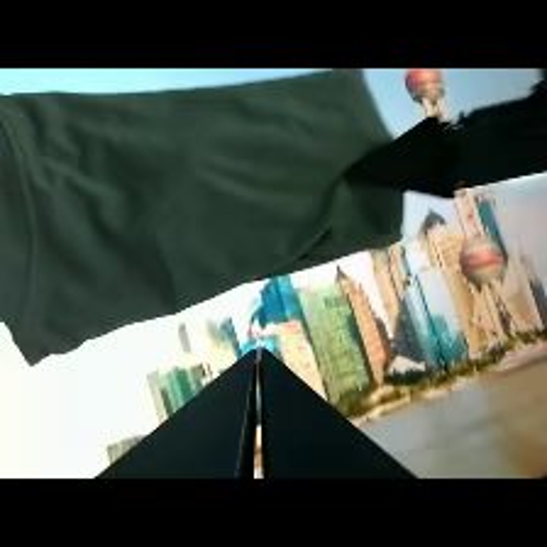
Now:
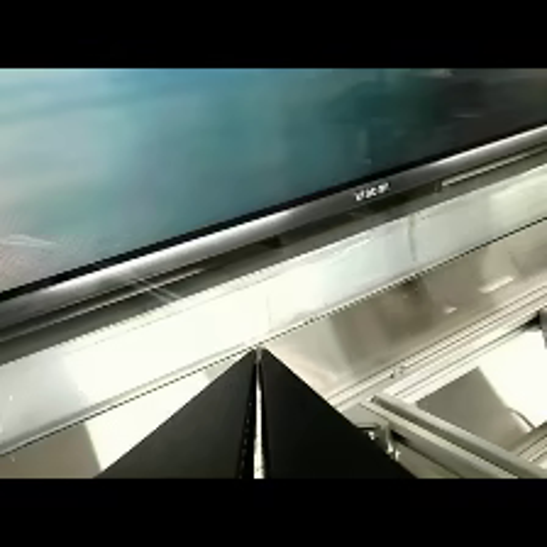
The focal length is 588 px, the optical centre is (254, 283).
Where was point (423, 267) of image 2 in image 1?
out of view
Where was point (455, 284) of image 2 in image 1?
out of view
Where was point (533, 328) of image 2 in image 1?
out of view
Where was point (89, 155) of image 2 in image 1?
out of view
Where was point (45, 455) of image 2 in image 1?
out of view
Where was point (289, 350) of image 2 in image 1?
out of view
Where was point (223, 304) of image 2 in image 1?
out of view
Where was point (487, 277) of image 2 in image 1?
out of view
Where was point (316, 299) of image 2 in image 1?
out of view
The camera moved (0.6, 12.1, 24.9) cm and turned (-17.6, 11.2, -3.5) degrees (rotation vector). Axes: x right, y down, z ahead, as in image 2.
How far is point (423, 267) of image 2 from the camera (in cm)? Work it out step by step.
In image 1: out of view, so can't triangulate
Estimated depth: about 37.8 cm
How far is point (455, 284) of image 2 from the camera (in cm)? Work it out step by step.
In image 1: out of view, so can't triangulate
Estimated depth: about 39.5 cm
